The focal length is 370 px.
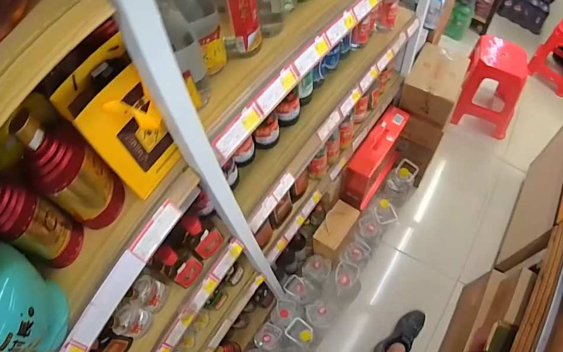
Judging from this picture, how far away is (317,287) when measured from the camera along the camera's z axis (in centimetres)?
151.6

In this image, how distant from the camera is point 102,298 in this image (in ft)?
1.43

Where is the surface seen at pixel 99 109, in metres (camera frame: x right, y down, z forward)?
(-0.195, -0.069, 0.347)

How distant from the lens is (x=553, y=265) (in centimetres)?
84.5

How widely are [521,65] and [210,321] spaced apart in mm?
1942

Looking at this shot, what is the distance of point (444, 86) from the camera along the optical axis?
4.182 ft

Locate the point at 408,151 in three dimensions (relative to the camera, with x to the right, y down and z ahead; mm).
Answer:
(577, -116, 1603)

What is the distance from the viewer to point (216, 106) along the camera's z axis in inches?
21.78

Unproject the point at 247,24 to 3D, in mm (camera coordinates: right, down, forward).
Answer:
(-60, -235, 535)

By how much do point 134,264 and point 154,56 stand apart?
0.28m

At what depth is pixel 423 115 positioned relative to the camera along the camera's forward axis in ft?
4.48

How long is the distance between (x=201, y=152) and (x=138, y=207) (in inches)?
4.76

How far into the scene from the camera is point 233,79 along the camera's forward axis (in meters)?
0.58

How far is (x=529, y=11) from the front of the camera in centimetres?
215.0

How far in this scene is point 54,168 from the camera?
13.84 inches
